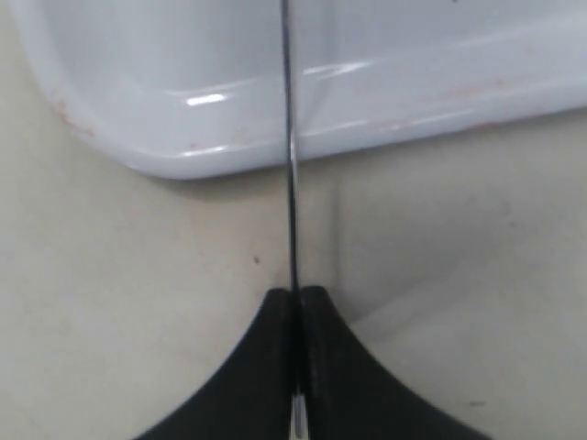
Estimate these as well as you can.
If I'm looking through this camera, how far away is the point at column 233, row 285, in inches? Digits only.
5.0

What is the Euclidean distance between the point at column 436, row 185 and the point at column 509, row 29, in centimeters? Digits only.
3.9

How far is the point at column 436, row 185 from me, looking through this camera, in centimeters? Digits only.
11.5

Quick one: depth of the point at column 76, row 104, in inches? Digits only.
4.1

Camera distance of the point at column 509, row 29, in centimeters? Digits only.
10.1

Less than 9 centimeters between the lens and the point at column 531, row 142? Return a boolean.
false

